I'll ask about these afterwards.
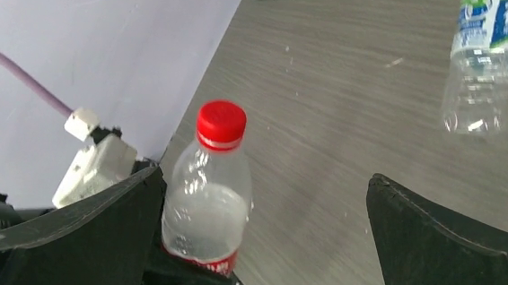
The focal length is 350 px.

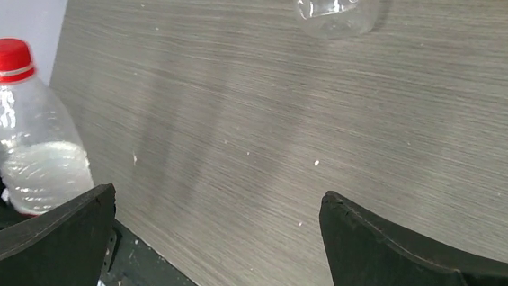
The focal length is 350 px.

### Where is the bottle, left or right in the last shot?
Left

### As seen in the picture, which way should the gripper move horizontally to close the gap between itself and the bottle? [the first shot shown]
Right

